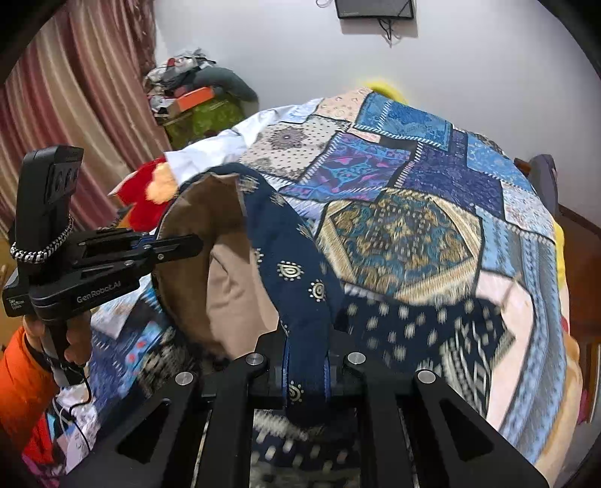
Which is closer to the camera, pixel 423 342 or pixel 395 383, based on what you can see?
pixel 395 383

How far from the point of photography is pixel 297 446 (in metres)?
0.157

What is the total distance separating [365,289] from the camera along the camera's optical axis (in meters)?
0.269

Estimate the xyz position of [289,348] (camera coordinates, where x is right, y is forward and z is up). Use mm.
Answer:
(-5, 79, -35)

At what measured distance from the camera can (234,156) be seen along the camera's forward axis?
601 millimetres

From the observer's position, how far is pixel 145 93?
1130mm

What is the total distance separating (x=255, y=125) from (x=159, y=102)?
1.300 m

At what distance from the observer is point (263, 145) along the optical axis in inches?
22.31

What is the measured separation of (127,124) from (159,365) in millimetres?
1743

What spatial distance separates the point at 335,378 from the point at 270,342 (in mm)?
29

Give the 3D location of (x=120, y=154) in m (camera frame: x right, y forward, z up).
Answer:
(-1.348, 1.189, 0.729)

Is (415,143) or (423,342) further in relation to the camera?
(415,143)

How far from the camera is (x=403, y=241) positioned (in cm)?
27.8

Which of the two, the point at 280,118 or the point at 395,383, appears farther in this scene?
the point at 280,118

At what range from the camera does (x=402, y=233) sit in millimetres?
285

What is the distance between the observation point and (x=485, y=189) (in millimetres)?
329

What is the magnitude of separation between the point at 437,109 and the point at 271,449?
1.535 meters

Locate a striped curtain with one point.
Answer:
(75, 105)

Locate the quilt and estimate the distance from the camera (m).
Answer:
[425,330], 0.209 m
